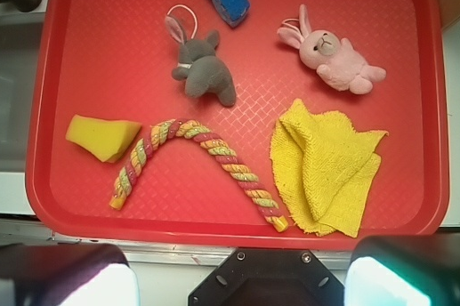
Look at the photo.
[request] Suppose the yellow sponge gets carried past the pale pink plush bunny to its far side. Would it go right or left across the image? Return JSON.
[reply] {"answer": "right"}
[request] Which of the yellow sponge or the pale pink plush bunny would come nearer the other if slid leftward in the camera's view? Return JSON.
[reply] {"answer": "the pale pink plush bunny"}
[request] Is a small rightward camera yaw a good way to centre the yellow cloth at pixel (326, 166)? Return JSON.
[reply] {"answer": "yes"}
